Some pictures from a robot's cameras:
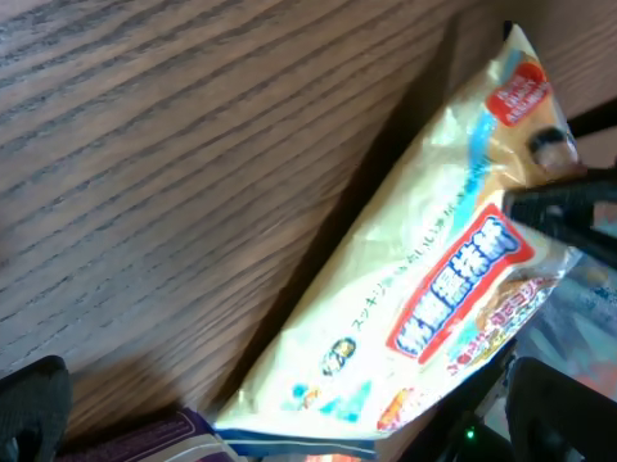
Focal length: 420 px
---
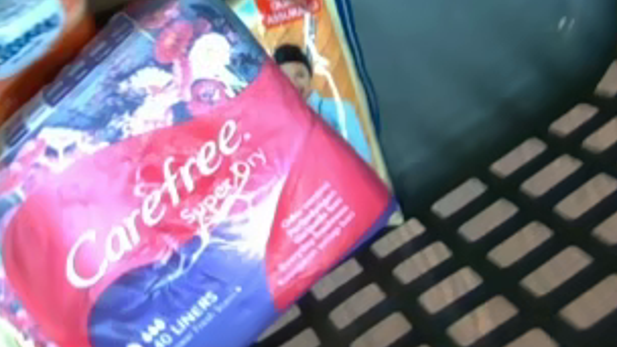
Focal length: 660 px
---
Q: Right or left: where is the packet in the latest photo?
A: left
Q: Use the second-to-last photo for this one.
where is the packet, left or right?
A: right
